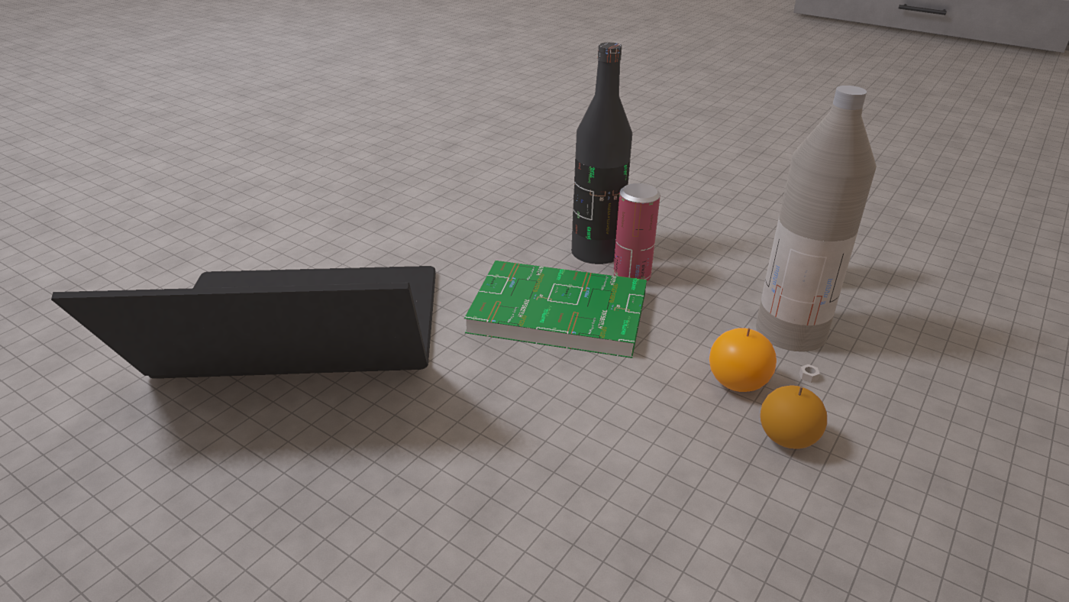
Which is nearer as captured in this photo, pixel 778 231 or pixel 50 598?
pixel 50 598

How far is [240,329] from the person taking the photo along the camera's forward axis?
75.5cm

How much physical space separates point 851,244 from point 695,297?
0.226 metres

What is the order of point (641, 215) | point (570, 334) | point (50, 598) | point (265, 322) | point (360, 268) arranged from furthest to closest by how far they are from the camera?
point (360, 268), point (641, 215), point (570, 334), point (265, 322), point (50, 598)

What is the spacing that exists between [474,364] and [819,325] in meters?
0.417

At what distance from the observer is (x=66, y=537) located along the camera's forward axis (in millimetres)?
677

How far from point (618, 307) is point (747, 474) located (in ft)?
0.925

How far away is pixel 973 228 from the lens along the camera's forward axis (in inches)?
46.56

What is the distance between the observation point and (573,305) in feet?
3.125

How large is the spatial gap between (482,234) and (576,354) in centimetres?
32.3

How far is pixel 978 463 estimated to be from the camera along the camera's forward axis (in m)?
0.764

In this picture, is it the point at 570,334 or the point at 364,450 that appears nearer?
the point at 364,450

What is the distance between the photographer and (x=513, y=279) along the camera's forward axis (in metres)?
1.002

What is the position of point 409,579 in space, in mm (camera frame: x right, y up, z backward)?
(-108, -241, -644)

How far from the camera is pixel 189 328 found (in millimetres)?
748

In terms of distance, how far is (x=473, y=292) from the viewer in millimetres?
1018

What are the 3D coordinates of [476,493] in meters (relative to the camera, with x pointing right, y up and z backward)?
(-0.056, -0.187, -0.725)
